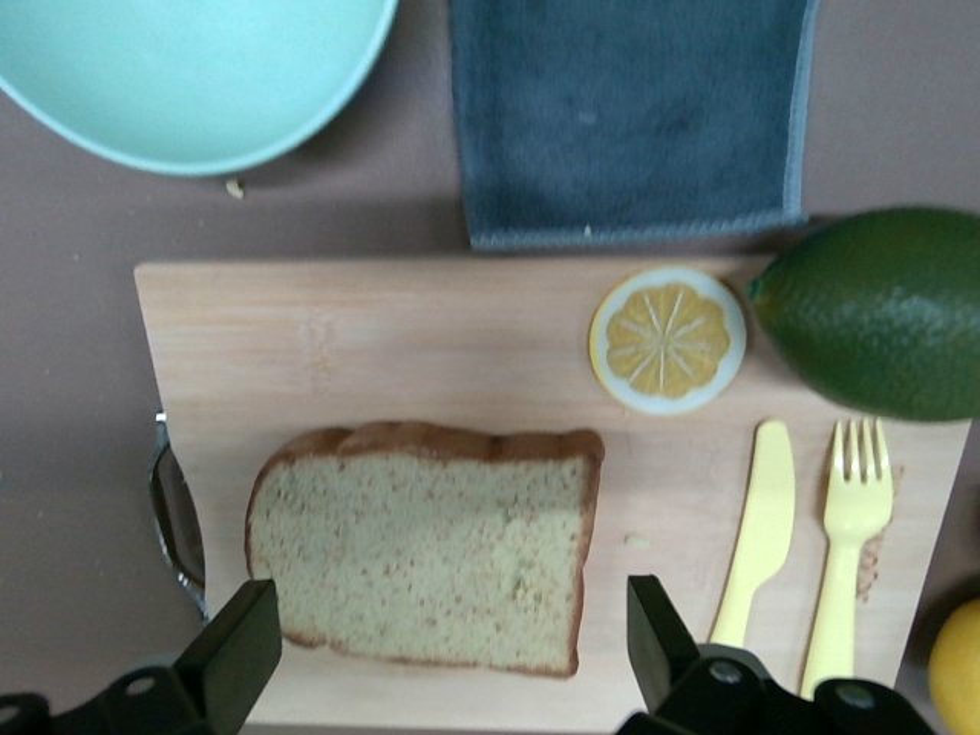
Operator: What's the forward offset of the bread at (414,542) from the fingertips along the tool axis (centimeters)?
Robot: 7.8 centimeters
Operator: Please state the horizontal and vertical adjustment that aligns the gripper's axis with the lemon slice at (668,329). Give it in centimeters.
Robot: 7.7 centimeters right / 6.7 centimeters up
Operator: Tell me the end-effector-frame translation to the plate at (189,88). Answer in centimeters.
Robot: 8.9 centimeters left / 14.8 centimeters up / 4.9 centimeters forward
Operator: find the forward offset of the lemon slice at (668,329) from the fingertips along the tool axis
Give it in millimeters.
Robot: 65 millimeters
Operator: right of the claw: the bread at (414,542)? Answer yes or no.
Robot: No
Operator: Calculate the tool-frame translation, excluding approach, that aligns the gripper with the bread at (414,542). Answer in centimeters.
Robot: 2.1 centimeters left / 2.1 centimeters down
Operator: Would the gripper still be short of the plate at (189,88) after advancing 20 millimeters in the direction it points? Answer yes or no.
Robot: Yes
